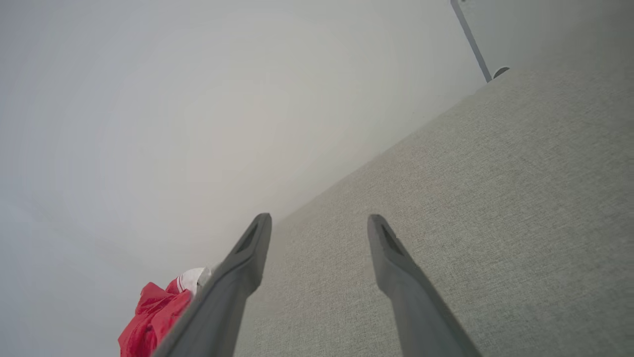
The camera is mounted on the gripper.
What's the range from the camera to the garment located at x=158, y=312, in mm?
Its depth is about 456 mm.
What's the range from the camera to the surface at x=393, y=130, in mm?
Its depth is about 596 mm.
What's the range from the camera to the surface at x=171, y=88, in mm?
Its depth is about 578 mm.
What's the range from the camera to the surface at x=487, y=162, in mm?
Its depth is about 243 mm.
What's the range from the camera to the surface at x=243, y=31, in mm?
Its depth is about 515 mm.
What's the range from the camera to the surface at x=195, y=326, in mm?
Its depth is about 62 mm.
